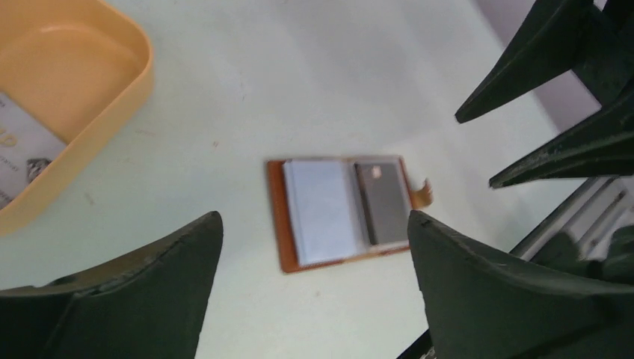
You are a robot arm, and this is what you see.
Is the pale grey VIP credit card @ (31, 146) located on the left relative to the gripper in this image? Yes or no?
Yes
Give me the depth of the pale grey VIP credit card @ (31, 146). I need it in cm.
About 23.4 centimetres
is the orange-yellow oval plastic tray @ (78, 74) on the gripper's right side
Yes or no?
No
Distance from the jaw tips to the orange-yellow oval plastic tray along the approach axis? I need it in cm.
About 15.3 centimetres
